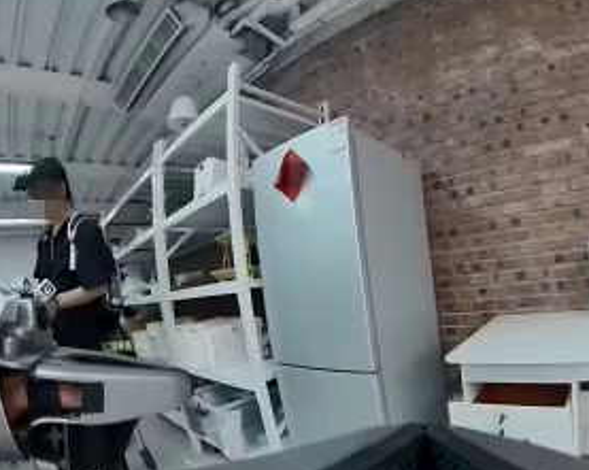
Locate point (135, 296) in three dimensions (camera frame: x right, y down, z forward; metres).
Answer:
(-1.336, 0.471, 2.764)

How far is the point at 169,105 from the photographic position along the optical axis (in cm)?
297.0

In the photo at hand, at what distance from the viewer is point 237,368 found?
1604 millimetres

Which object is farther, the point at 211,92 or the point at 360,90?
the point at 211,92

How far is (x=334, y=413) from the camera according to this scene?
1.084m

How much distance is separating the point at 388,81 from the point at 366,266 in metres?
1.184

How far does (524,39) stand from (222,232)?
7.293ft

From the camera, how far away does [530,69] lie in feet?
3.558

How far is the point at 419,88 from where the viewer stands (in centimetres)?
152.1

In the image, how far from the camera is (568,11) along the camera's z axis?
3.088ft

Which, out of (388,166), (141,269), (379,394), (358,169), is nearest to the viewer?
(379,394)

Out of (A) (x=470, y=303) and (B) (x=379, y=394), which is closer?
(B) (x=379, y=394)

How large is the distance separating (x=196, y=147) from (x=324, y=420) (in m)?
1.694

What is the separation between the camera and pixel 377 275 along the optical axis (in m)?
1.062

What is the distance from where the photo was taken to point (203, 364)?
1.752 metres

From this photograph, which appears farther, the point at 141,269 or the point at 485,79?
the point at 141,269

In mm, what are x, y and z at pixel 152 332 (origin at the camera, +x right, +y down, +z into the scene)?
(-1099, 692, 2483)

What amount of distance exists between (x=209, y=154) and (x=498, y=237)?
181.5 centimetres

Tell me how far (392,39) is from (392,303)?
1.497 m

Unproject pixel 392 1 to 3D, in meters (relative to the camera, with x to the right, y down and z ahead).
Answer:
(0.461, -1.418, 1.694)

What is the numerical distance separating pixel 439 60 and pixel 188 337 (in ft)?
6.507

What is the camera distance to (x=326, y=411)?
1117 millimetres

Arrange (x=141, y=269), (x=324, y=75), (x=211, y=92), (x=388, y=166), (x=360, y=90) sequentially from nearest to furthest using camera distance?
(x=388, y=166)
(x=360, y=90)
(x=324, y=75)
(x=211, y=92)
(x=141, y=269)
